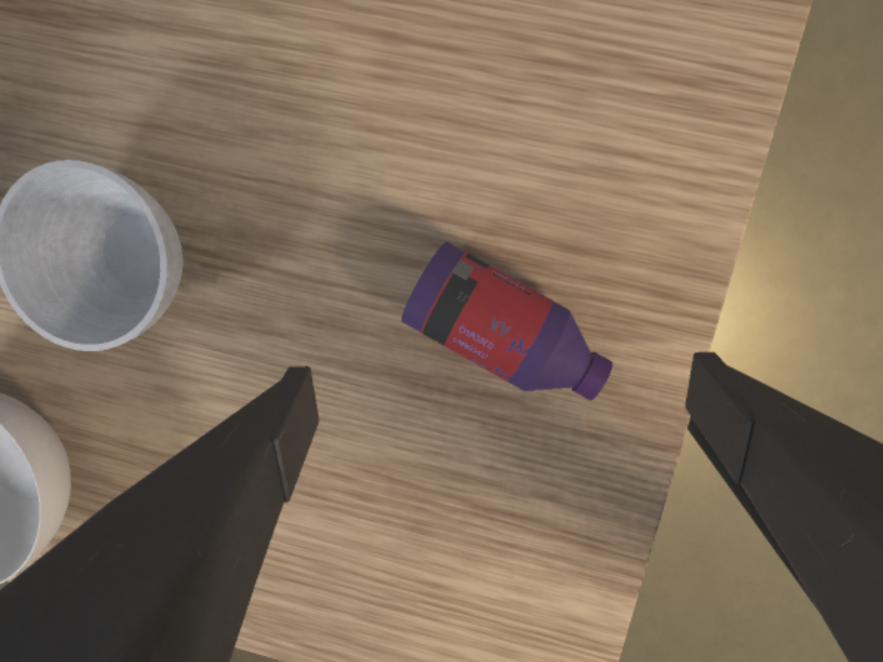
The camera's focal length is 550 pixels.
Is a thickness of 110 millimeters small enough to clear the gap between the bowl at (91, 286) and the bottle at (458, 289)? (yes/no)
Yes.
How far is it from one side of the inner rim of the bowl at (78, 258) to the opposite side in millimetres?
About 117 millimeters.
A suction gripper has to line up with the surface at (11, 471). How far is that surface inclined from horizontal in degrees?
About 0°.
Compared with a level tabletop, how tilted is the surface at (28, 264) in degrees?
About 70°.
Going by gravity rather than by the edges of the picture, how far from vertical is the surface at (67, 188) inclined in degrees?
About 25°.
